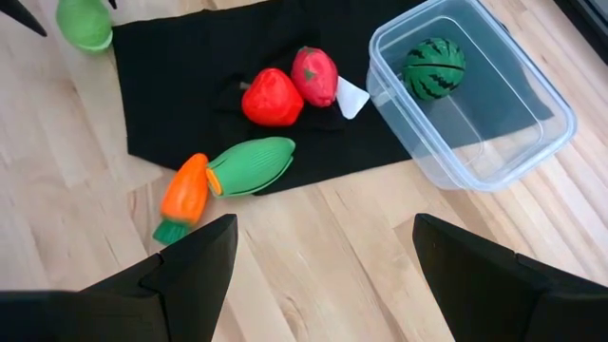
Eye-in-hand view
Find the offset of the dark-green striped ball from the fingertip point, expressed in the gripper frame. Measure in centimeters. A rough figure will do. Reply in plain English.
To land the fingertips on the dark-green striped ball, translate the gripper 12 cm to the right, 5 cm up and 22 cm forward.
